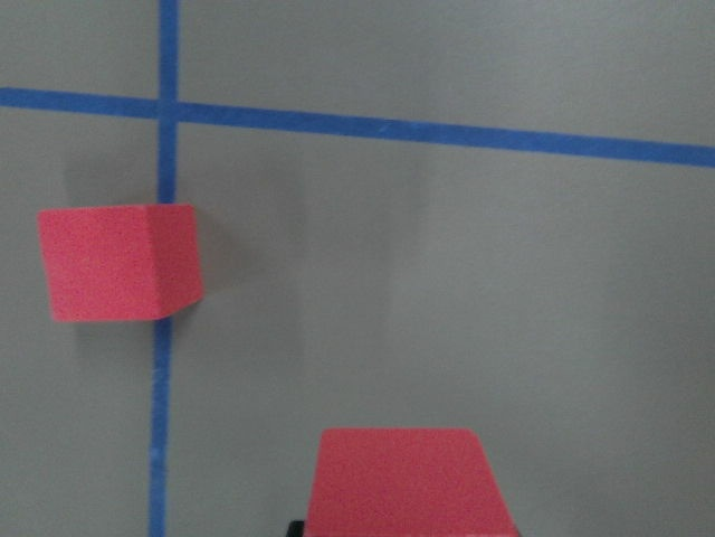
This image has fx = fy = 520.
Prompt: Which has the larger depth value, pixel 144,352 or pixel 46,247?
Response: pixel 144,352

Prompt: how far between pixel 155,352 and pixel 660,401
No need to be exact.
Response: 0.26 m

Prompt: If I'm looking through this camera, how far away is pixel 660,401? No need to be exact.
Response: 0.26 m

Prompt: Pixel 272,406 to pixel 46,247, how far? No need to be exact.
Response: 0.13 m

